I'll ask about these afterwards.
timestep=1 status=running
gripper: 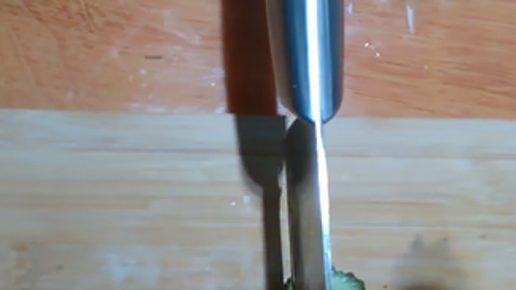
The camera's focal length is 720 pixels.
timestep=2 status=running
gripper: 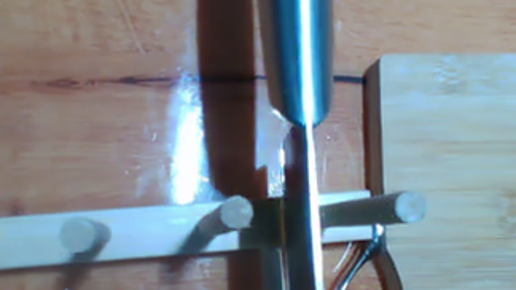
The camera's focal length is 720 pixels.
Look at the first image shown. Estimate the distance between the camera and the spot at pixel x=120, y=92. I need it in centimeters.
31.2 cm.
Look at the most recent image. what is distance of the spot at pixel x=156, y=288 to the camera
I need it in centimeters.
28.1 cm.
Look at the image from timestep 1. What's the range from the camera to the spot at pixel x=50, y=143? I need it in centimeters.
29.0 cm.
